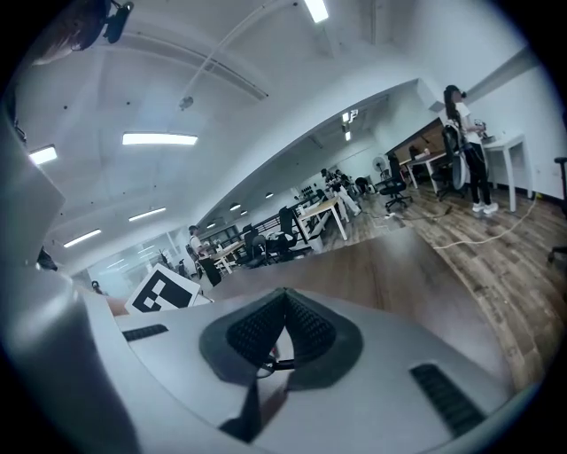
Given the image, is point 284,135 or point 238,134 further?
point 238,134

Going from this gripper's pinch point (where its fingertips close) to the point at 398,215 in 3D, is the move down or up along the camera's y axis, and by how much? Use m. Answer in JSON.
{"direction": "up", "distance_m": 0.207}

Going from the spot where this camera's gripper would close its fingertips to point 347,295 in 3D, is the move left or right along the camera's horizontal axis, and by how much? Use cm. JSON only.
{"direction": "right", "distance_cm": 16.7}

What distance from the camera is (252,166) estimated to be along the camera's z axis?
9.678ft

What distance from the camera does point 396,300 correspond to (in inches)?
8.07

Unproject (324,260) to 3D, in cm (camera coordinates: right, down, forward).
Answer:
(16.7, 15.6, 53.8)

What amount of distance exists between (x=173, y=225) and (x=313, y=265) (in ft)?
18.718

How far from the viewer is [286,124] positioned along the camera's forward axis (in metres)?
2.299

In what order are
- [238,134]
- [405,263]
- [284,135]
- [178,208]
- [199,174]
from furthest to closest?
[178,208] > [199,174] > [238,134] > [284,135] > [405,263]

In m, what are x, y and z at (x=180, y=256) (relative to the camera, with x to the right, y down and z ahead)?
(-3.870, 1.250, 4.153)

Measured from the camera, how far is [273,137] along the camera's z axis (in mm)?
2511

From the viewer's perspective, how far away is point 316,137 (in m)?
4.768

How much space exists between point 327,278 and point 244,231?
3.286 meters

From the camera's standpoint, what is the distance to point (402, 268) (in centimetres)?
26.9

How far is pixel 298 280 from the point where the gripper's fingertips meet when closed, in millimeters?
423

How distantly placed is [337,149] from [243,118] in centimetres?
406.7

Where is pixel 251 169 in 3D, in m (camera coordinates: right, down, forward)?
(-0.793, -1.258, 2.993)

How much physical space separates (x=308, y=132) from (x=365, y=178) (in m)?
3.930

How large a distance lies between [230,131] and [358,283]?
3825 mm

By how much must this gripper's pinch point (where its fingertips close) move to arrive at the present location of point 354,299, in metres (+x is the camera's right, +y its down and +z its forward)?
(0.176, 0.131, 0.169)

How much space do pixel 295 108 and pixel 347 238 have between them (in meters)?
2.712

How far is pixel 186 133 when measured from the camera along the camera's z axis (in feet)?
7.512

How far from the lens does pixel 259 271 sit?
778 millimetres

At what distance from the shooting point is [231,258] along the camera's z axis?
416.1 cm

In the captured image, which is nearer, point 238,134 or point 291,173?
point 238,134

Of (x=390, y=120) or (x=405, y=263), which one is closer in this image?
(x=405, y=263)

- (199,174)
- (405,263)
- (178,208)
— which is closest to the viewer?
(405,263)
